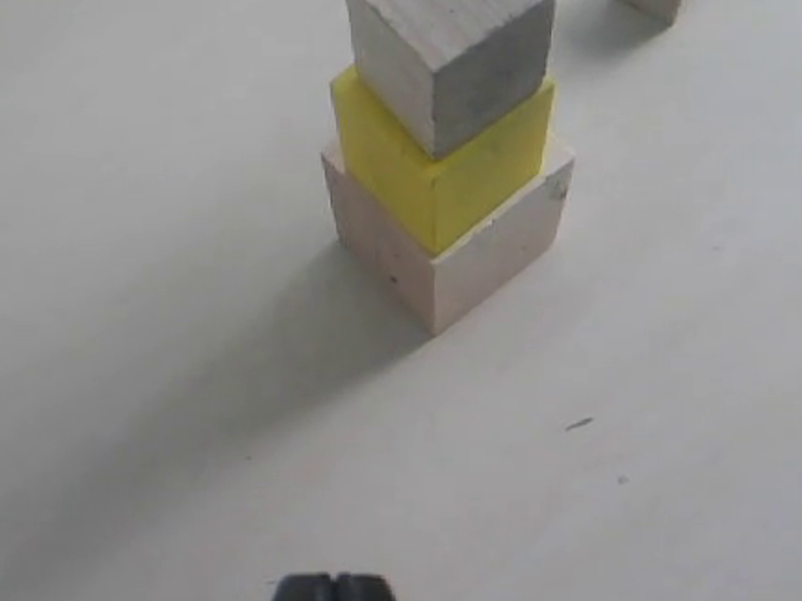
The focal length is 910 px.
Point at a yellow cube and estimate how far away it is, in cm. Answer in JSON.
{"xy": [437, 199], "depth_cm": 34.2}
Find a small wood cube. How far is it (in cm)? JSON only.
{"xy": [444, 284], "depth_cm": 41.0}
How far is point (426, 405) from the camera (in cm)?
44.5
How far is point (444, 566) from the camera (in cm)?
41.9
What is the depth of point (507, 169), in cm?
36.4
